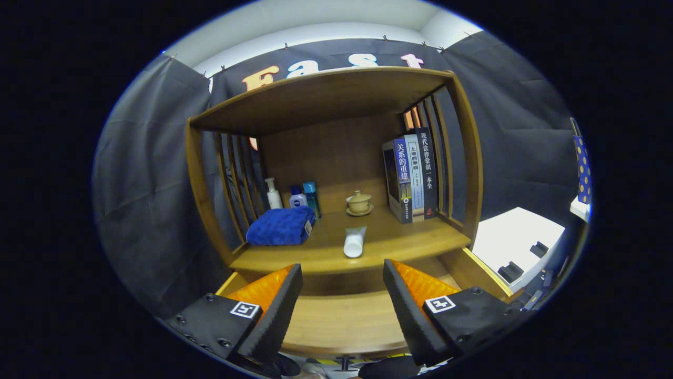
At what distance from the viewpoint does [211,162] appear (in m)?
0.912

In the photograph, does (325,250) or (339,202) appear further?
(339,202)

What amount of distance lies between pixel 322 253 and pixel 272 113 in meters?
0.426

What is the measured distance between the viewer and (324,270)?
0.981 feet

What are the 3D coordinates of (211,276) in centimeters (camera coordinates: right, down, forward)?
(-79.7, 56.1, 71.6)

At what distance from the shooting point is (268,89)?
0.246 metres

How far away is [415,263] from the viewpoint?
42.7cm

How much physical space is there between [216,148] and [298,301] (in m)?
0.501

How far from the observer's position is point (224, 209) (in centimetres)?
93.9

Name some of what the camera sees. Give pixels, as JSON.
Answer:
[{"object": "white ceiling", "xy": [294, 20]}]

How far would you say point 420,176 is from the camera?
410mm

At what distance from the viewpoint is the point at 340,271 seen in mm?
297

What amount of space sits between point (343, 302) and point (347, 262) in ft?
0.452

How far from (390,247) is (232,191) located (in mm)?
436

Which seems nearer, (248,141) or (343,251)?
(343,251)

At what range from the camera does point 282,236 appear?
0.403 metres

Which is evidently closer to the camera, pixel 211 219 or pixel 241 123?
pixel 211 219

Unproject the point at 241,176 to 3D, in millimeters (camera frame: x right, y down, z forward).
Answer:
(-305, -72, 463)
